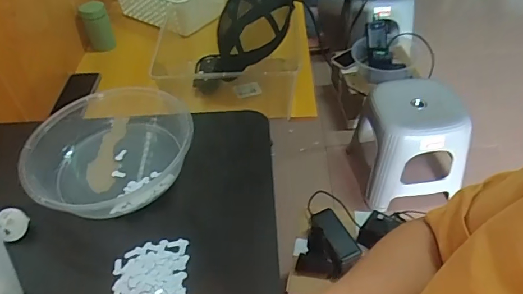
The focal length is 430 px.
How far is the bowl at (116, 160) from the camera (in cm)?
49.8
